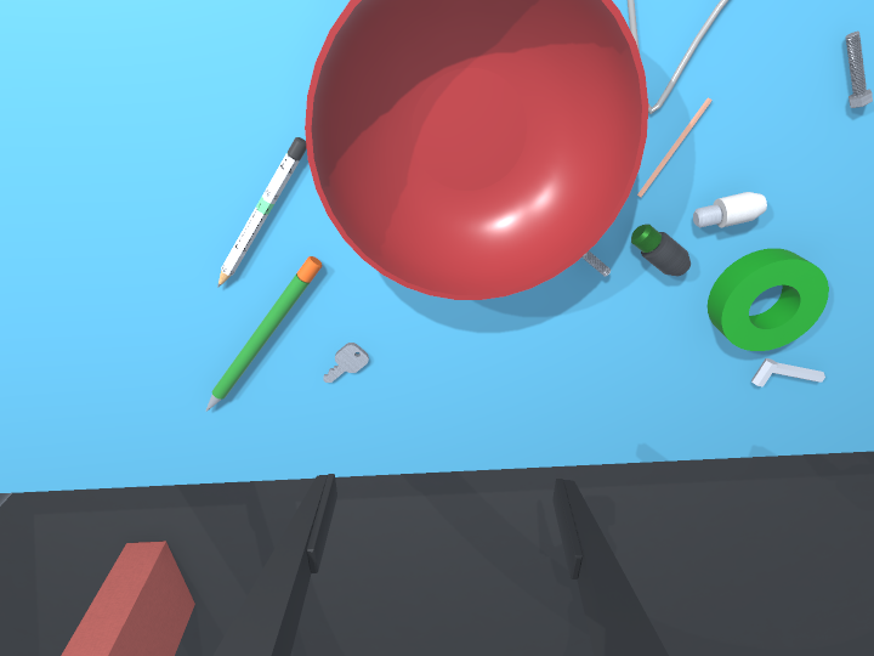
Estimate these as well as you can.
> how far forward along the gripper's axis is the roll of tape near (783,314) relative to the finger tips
Around 7.3 inches
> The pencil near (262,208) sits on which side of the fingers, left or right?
Left
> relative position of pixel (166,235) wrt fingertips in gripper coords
Left by 6.8 inches / up by 0.9 inches / forward by 7.0 inches
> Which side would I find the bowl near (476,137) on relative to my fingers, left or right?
Right
